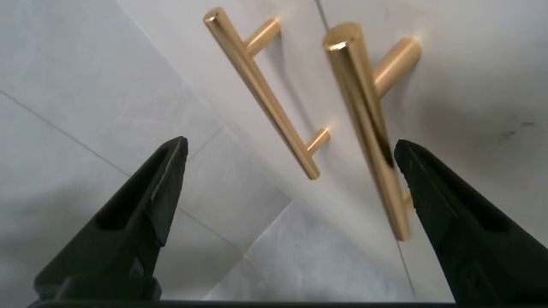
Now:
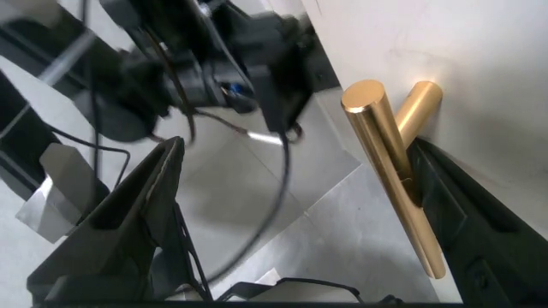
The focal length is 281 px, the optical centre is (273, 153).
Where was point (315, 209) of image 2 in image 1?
[254, 250]
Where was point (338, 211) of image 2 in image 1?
[276, 250]
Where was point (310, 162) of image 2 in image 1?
[239, 208]
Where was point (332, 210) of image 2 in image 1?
[270, 249]
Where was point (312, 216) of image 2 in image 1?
[251, 258]
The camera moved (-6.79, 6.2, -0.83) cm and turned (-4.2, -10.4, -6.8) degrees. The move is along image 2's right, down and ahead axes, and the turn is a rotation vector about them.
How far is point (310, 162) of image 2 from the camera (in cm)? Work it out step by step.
Same point in image 1: (239, 208)
Lens distortion: small
With the camera's turn undone = (239, 208) rotated by (4.2, 10.4, 6.8) degrees = (285, 185)
Disparity in x = 285 - 310 = -25 px
Pixels from centre = 285 - 273 = 12 px
Depth = (focal length * move right - pixels from centre * move ahead) / disparity = (281 * (-6.79) - 12 * (-0.83)) / (-25) = (-1907.99 - (-9.96)) / (-25) = -1898.03 / (-25) = 75.9 cm
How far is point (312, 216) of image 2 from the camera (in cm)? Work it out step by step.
Same point in image 1: (251, 258)
Lens distortion: small
With the camera's turn undone = (251, 258) rotated by (4.2, 10.4, 6.8) degrees = (291, 235)
Disparity in x = 291 - 312 = -21 px
Pixels from centre = 291 - 273 = 18 px
Depth = (focal length * move right - pixels from centre * move ahead) / disparity = (281 * (-6.79) - 18 * (-0.83)) / (-21) = (-1907.99 - (-14.94)) / (-21) = -1893.05 / (-21) = 90.1 cm
